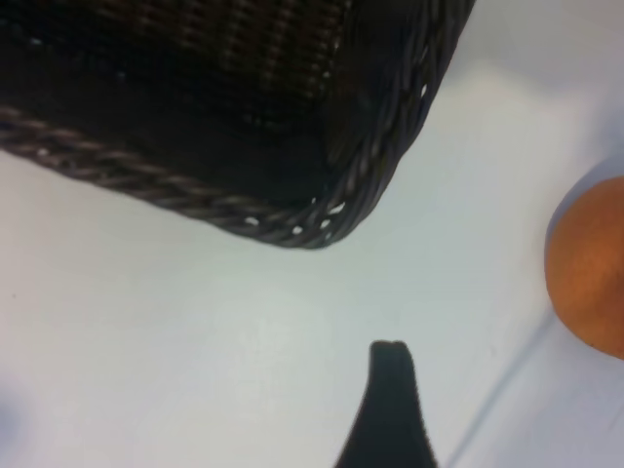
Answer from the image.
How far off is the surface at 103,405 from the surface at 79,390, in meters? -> 0.015 meters
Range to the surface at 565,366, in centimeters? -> 26.3 centimeters
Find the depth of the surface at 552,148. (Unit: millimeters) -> 251 millimeters
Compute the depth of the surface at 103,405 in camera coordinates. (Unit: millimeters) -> 269 millimeters
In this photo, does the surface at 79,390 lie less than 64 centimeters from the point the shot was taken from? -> yes
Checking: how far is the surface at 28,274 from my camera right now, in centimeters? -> 26.7 centimeters
